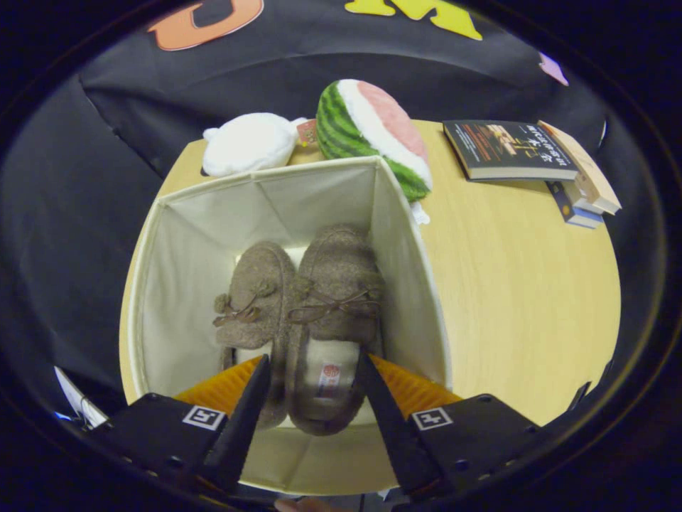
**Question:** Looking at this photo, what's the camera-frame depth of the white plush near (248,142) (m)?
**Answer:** ~0.271 m.

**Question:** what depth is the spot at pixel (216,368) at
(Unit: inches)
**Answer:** ~7.0 in.

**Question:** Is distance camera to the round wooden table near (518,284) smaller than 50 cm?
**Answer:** Yep.

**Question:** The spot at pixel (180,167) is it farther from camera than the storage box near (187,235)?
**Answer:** Yep.

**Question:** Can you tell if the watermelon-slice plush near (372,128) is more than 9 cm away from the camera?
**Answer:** Yep.

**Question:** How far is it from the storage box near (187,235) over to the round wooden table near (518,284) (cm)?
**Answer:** ~42.3 cm.

